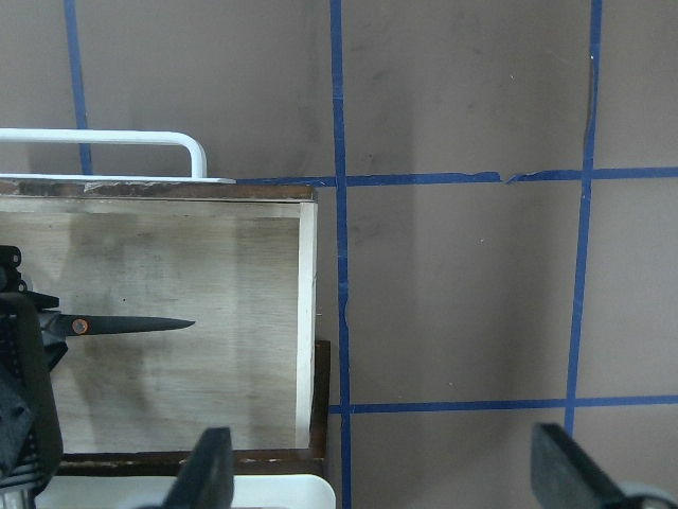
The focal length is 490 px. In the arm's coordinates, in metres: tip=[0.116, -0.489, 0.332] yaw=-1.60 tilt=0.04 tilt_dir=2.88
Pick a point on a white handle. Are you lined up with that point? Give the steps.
White handle: pixel (7, 135)
Where the gripper would land: (357, 267)
Error right in the image ≈ -0.228 m
Error up in the image ≈ 0.116 m
Image right, in the arm's axes = (cos(yaw), sin(yaw)) = (cos(-1.60), sin(-1.60)) = (-0.029, -1.000)
Image up, in the arm's axes = (-sin(yaw), cos(yaw)) = (1.000, -0.029)
Move = error right × image right + error up × image up = -0.228 × (-0.029, -1.000) + 0.116 × (1.000, -0.029) = (0.123, 0.225) m
Target = tip + move = (0.116, -0.489) + (0.123, 0.225) = (0.239, -0.264) m
Distance to move = √(0.123² + 0.225²) = 0.256 m
Lined up (within 0.02 m)? 0.256 ≥ 0.02, so no
